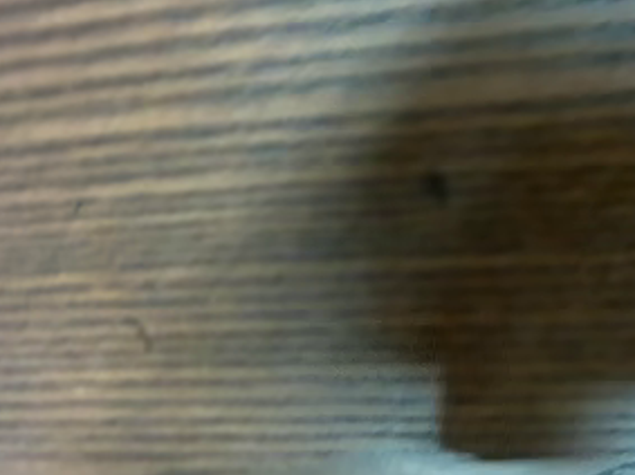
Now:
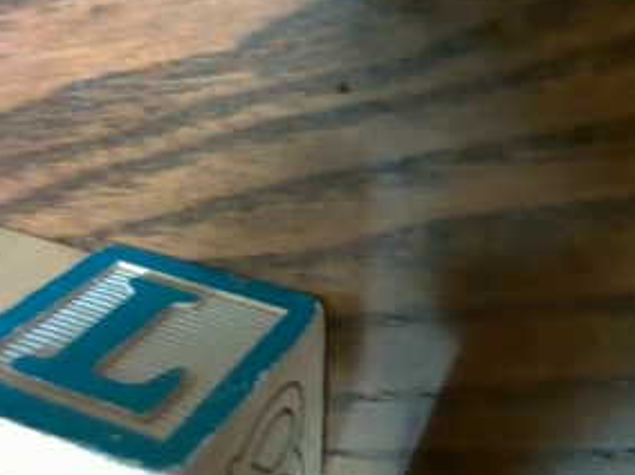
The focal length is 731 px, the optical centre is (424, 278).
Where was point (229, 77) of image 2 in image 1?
out of view
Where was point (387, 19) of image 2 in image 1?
out of view
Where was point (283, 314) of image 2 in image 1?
out of view
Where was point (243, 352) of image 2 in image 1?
out of view
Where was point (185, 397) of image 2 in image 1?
out of view
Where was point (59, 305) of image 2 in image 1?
out of view
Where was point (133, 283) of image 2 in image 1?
out of view
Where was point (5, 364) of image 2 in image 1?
out of view
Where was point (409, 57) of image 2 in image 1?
out of view
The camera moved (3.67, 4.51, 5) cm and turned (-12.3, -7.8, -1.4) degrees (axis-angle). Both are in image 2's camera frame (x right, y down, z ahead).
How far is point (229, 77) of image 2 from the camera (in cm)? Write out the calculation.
In image 1: out of view, so can't triangulate
Depth ≈ 7.4 cm
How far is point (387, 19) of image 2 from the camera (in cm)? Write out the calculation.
In image 1: out of view, so can't triangulate
Depth ≈ 6.6 cm
